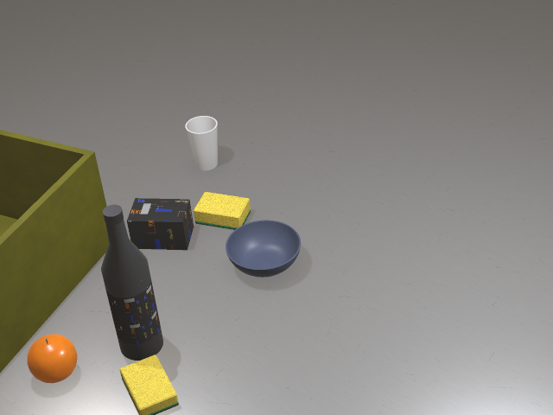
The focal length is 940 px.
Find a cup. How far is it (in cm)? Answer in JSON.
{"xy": [203, 141], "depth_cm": 197.3}
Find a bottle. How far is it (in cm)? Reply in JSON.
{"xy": [130, 291], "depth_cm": 150.9}
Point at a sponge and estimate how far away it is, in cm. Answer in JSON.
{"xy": [149, 386], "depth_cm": 152.6}
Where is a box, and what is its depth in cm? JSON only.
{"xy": [161, 223], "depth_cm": 179.1}
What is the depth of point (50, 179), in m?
1.807
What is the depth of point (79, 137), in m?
2.165
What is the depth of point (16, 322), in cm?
162.0
